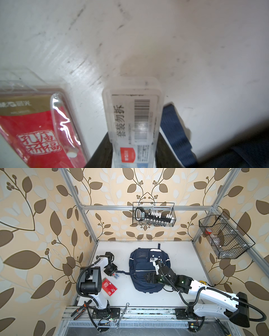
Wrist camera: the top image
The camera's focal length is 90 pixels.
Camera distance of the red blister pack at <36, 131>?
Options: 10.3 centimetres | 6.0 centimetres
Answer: 10.3 centimetres
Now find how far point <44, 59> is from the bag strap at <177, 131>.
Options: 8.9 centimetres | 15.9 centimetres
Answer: 15.9 centimetres
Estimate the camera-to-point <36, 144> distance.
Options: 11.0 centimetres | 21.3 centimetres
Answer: 11.0 centimetres
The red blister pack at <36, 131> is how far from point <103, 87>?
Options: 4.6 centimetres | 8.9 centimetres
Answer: 8.9 centimetres
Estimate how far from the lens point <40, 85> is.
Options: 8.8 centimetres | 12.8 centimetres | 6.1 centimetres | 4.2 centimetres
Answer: 8.8 centimetres
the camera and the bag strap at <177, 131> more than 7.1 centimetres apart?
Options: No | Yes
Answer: Yes
